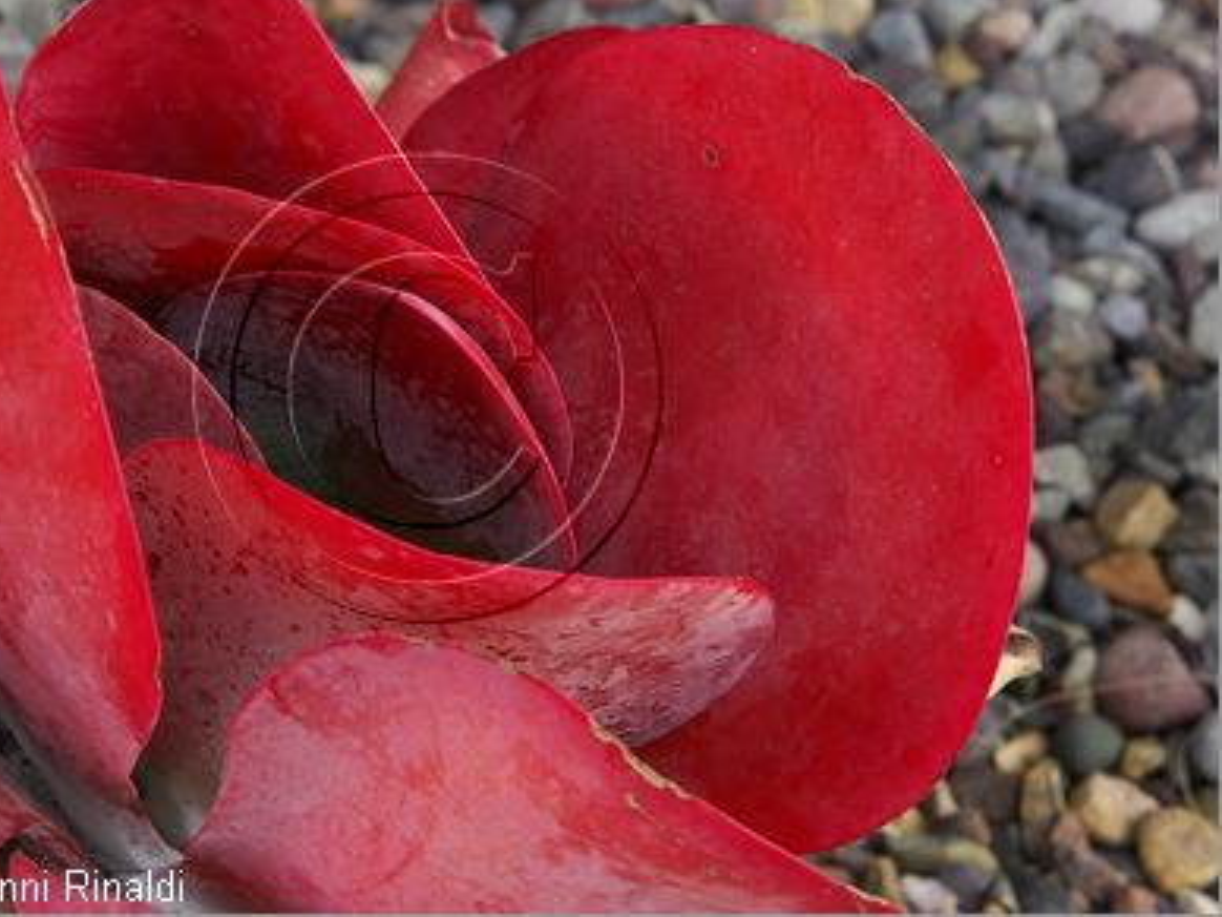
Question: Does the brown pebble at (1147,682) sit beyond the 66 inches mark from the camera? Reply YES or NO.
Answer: NO.

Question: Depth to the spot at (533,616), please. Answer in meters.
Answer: 0.432 meters.

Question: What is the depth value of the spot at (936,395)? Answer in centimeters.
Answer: 45.2 centimeters.

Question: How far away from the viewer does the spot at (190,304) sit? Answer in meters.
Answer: 0.457 meters.

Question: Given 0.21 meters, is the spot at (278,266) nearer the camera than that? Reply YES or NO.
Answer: NO.

